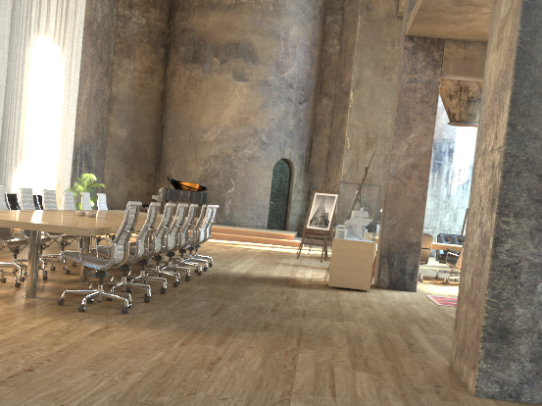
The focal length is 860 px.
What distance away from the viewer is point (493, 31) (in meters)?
6.51

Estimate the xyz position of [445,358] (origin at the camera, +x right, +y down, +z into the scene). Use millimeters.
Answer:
(1440, 1283, 7053)

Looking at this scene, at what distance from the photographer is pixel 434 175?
2664cm

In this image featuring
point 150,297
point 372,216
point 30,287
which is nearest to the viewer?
point 30,287

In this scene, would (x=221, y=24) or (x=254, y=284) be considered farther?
(x=221, y=24)

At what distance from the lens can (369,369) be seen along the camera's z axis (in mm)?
6201

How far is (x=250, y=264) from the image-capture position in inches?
618

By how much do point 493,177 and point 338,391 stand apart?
1791 mm

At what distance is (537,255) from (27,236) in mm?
6710

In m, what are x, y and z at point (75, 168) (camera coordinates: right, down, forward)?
(-5.49, -0.97, 24.32)

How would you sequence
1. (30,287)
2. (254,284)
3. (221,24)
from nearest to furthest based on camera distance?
1. (30,287)
2. (254,284)
3. (221,24)

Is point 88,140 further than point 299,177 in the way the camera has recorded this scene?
No

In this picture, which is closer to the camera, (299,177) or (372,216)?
(299,177)

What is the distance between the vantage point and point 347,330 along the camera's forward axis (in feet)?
26.6

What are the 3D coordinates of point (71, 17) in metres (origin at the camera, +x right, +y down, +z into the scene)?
(-5.07, -4.68, 22.20)

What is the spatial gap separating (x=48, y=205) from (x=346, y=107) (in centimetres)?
1749

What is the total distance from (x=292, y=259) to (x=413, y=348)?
11067mm

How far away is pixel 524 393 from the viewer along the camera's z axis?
556 cm

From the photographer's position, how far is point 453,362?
21.4 feet

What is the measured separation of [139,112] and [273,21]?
5.15 meters

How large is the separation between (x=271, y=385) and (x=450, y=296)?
27.2ft

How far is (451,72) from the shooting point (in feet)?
43.4

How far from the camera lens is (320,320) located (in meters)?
8.70
